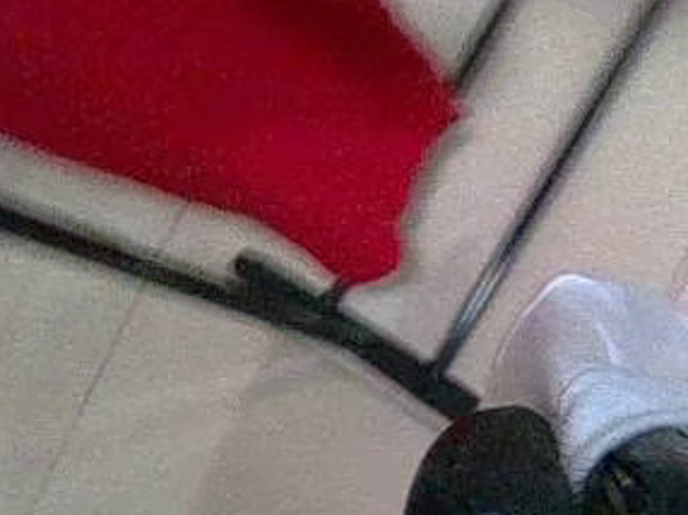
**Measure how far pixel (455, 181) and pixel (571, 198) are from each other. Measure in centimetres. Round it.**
12 cm

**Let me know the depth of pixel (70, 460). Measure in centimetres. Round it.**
108 cm

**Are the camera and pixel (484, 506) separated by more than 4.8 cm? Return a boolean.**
true

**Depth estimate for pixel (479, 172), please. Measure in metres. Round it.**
0.92 m

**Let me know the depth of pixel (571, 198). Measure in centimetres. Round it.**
86 cm

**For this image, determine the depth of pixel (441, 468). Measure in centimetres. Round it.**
8 cm

